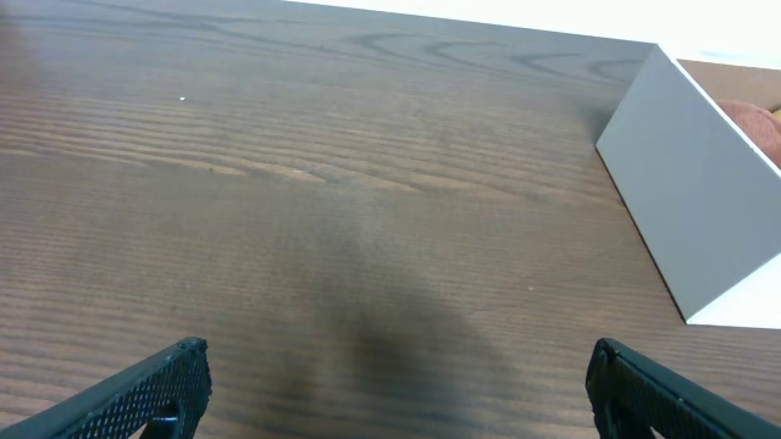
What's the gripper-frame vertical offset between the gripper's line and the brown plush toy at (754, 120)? 1.9 cm up
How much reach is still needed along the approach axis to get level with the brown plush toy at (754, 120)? 18.6 cm
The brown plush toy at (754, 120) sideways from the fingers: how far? 23.3 cm right
